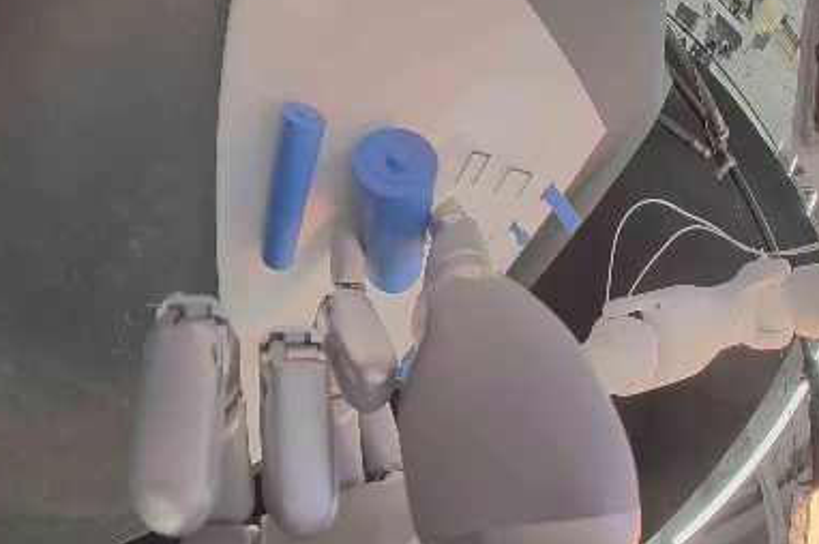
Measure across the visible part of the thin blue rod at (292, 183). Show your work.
Actual size ≈ 4.9 cm
Edges: (279, 267), (305, 105)
Size in the image = √((305 - 279)² + (267 - 105)²) = 164 px
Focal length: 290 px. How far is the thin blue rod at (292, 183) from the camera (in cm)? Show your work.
Depth = focal length × actual size / size in the image = 290 × 4.9 / 164 = 8.7 cm
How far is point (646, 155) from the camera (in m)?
0.53
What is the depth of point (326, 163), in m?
0.10
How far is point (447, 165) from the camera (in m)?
0.15
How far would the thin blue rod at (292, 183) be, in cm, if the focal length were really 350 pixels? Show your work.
Depth = focal length × actual size / size in the image = 350 × 4.9 / 164 = 10.5 cm
